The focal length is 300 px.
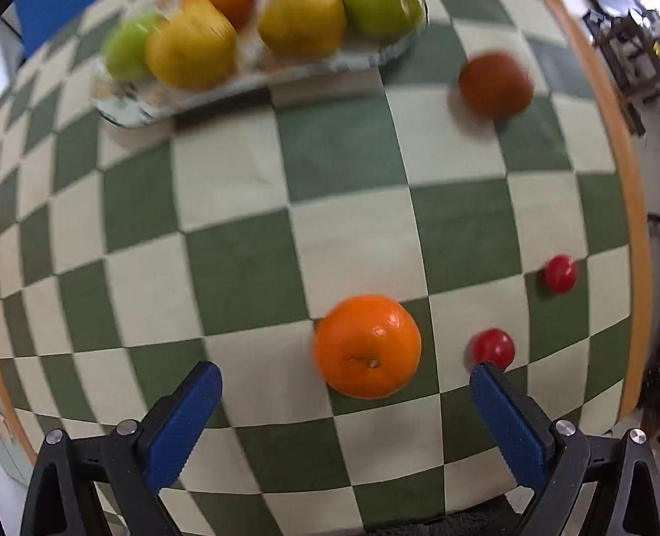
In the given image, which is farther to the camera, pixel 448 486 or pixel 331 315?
pixel 448 486

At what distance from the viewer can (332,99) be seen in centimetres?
18.4

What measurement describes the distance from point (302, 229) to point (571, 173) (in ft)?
0.736

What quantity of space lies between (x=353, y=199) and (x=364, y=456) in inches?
7.37

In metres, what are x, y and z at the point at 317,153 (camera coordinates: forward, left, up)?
(0.186, 0.009, 0.074)

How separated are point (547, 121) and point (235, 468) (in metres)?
0.387

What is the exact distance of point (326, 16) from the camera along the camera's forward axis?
133 mm

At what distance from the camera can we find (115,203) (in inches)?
7.44

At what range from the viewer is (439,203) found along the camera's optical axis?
18.7cm

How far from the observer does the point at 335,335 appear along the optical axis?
156 mm

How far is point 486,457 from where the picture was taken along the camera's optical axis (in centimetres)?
19.6

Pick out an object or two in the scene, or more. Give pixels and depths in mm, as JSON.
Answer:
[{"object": "orange", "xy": [366, 346], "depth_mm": 148}]

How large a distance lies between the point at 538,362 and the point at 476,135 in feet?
0.598

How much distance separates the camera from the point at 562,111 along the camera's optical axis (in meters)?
0.181

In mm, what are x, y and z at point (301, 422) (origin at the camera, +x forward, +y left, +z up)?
(195, 21, -110)

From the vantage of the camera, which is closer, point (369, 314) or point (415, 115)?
point (369, 314)

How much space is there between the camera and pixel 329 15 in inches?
5.24

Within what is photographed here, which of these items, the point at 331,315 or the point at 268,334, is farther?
the point at 268,334
